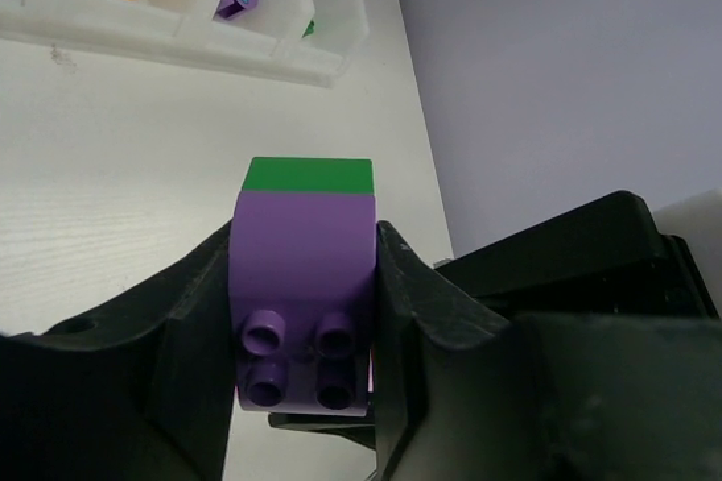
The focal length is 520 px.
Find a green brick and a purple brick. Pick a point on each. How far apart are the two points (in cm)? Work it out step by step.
Green brick: at (271, 174), depth ~ 12.1 cm
Purple brick: at (300, 247), depth ~ 10.5 cm
Gap in the image plane ~ 1.6 cm
Depth gap = 12.1 - 10.5 = 1.6 cm
Distance = sqrt(gap in the image plane**2 + depth gap**2) = sqrt(1.6**2 + 1.6**2) = 2.3 cm
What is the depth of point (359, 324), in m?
0.108
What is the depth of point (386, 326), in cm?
9.1
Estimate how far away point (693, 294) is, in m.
0.144
